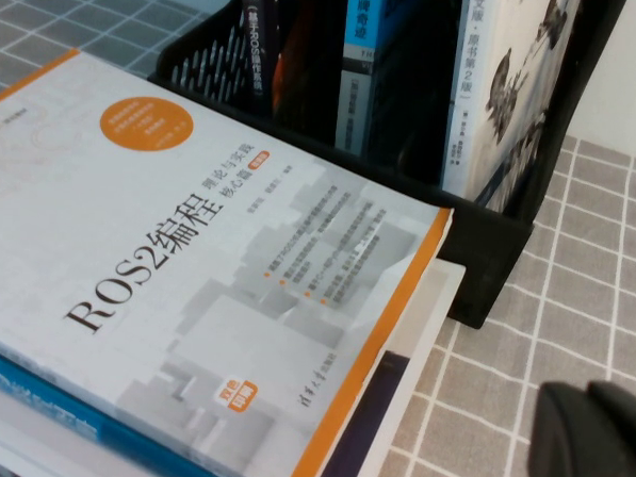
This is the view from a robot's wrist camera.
Input: Is the gap between the camera and the spot at (49, 461) smaller than 120 millimetres? (Y/N)
Output: N
Input: Give a pixel on a blue book, and its distance along the optical axis in mm.
Output: (50, 407), 270 millimetres
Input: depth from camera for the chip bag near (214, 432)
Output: There isn't a chip bag in this view.
